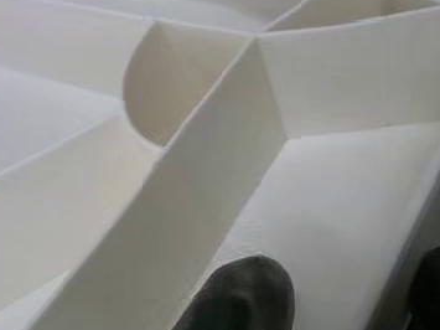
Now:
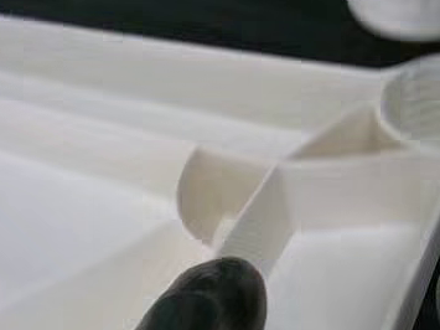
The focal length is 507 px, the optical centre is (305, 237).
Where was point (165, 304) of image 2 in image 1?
on the gripper
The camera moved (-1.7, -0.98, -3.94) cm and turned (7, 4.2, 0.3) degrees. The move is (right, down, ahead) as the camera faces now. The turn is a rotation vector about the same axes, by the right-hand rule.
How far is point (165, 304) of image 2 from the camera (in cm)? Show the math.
Same point in image 1: it moves with the camera, so can't triangulate
Estimated depth ~ 7.3 cm
